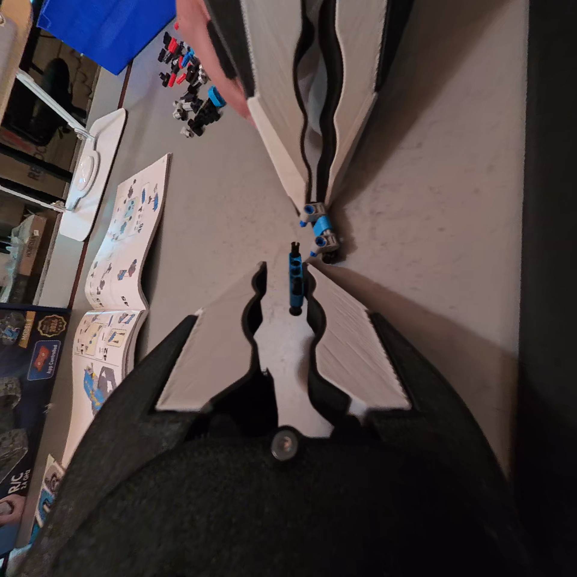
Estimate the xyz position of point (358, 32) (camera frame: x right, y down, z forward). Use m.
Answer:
(0.030, -0.111, 0.105)

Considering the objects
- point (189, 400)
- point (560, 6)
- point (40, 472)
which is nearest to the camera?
point (189, 400)

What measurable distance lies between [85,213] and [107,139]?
12.9cm

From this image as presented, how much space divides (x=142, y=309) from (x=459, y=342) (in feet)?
0.883

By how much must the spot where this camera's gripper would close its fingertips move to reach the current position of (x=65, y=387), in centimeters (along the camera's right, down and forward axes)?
(-29.8, 14.7, 17.1)

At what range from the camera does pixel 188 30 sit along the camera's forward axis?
128 millimetres

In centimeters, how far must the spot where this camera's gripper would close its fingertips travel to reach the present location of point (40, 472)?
45.0

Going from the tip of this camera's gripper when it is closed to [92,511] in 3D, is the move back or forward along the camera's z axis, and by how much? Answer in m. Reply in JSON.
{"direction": "back", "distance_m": 0.107}

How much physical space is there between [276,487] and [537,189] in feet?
0.447

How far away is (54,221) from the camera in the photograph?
2.951m

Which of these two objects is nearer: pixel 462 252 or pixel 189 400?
pixel 189 400

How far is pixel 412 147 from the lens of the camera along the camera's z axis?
134 millimetres

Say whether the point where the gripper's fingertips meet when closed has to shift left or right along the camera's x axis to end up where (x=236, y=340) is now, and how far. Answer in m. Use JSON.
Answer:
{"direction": "left", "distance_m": 0.018}

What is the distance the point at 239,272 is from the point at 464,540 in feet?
0.565

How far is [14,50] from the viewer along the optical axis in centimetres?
27.6

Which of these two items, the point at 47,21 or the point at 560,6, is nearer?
the point at 560,6

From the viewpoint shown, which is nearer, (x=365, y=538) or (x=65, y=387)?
(x=365, y=538)

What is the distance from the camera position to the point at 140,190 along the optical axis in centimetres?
30.5

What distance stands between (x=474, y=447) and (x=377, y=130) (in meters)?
0.161

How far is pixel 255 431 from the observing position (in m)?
0.156

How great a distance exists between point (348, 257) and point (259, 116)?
8.5cm

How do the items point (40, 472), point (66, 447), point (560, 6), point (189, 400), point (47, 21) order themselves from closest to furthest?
point (189, 400)
point (560, 6)
point (66, 447)
point (40, 472)
point (47, 21)

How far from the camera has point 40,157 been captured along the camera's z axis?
8.615 feet

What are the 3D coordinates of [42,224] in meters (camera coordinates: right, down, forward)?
(-2.923, -0.759, 2.877)

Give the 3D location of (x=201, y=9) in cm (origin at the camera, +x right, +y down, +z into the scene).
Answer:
(-4.2, -13.4, 11.6)

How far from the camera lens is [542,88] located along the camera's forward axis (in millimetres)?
100

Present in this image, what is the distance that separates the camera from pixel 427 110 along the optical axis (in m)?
0.132
